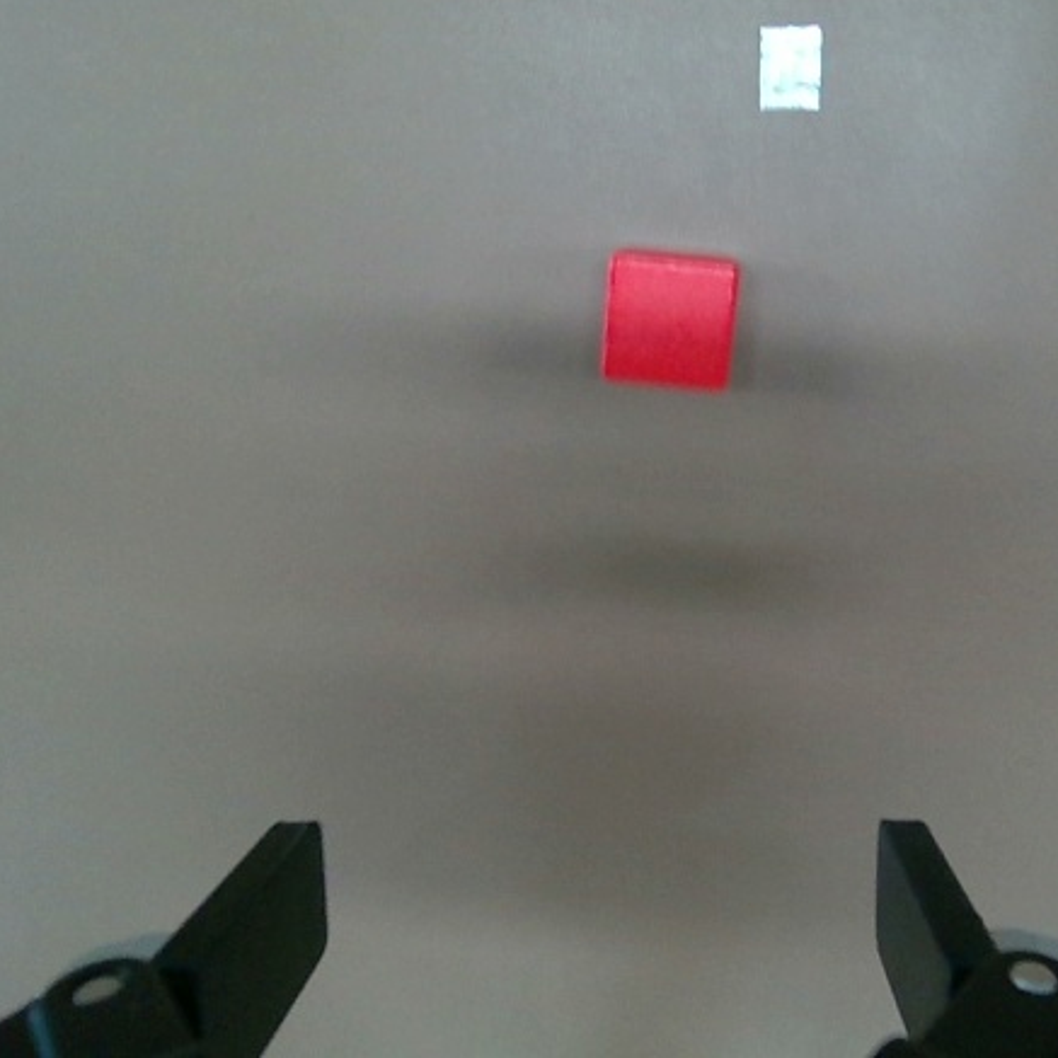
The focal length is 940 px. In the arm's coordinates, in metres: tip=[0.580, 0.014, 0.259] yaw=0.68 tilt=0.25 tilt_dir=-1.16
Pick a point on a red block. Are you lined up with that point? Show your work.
Red block: at (671, 301)
Spot straight below the gripper: (677, 434)
Gap right in the picture ~ 0.001 m
Gap up in the picture ~ 0.065 m
Picture right, in the arm's axes = (cos(yaw), sin(yaw)) = (cos(0.68), sin(0.68)) = (0.778, 0.629)
Picture up, in the arm's axes = (-sin(yaw), cos(yaw)) = (-0.629, 0.778)
Move = gap right * picture right + gap up * picture up = 0.001 * (0.778, 0.629) + 0.065 * (-0.629, 0.778) = (-0.040, 0.051) m
Goal = tip + move = (0.580, 0.014) + (-0.040, 0.051) = (0.540, 0.065) m
Length of the move = sqrt((-0.040)**2 + 0.051**2) = 0.065 m
Lined up (within 0.02 m)? 0.065 >= 0.02, so no
